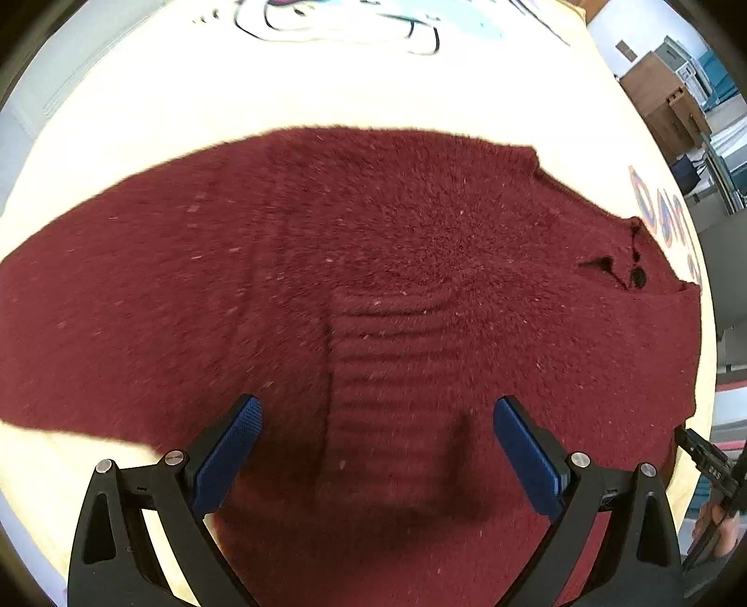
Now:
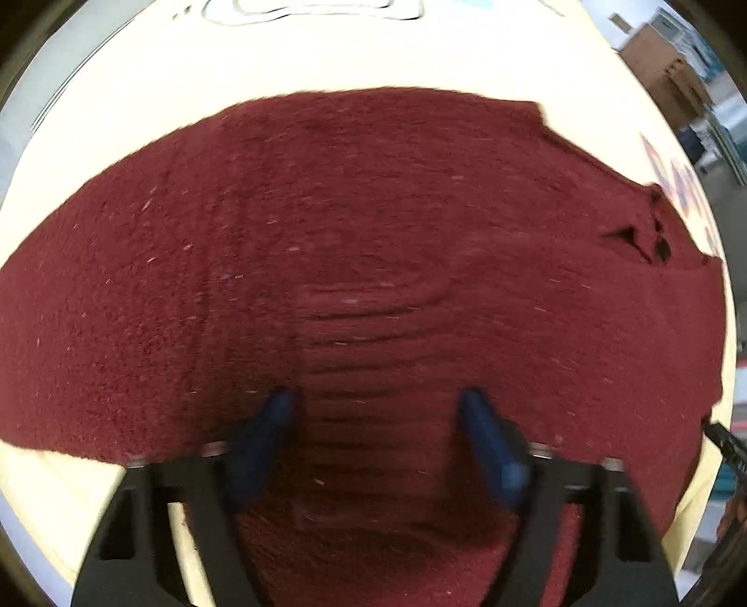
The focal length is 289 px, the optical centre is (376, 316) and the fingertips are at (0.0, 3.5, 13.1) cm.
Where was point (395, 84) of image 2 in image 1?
[416, 126]
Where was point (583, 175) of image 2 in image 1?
[567, 212]
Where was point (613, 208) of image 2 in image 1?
[592, 241]
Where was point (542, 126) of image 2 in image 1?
[535, 169]
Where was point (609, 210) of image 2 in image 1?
[589, 243]
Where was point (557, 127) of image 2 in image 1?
[549, 167]
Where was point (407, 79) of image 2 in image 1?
[426, 120]
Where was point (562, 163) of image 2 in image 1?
[549, 201]
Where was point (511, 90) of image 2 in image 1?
[513, 133]
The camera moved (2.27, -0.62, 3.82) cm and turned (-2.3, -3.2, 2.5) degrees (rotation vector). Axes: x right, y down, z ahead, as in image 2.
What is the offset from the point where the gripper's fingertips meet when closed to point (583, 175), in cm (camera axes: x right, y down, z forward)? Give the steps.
In image 1: (567, 212)
Lens distortion: too large to triangulate
Estimated depth: about 13.8 cm
Right of the camera: about 13.7 cm
Down from the camera: about -9.3 cm
From the fingertips = (right, down, depth) - fingertips = (13.7, -9.3, 13.8) - (0.0, 3.5, 13.1) = (13.7, -12.8, 0.7) cm
Between the fingers? no
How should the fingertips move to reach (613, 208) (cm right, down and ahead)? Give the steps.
In image 1: (592, 241)
Lens distortion: too large to triangulate
Estimated depth: about 13.8 cm
Right of the camera: about 16.3 cm
Down from the camera: about -7.4 cm
From the fingertips = (right, down, depth) - fingertips = (16.3, -7.4, 13.8) - (0.0, 3.5, 13.1) = (16.3, -10.9, 0.7) cm
Between the fingers? no
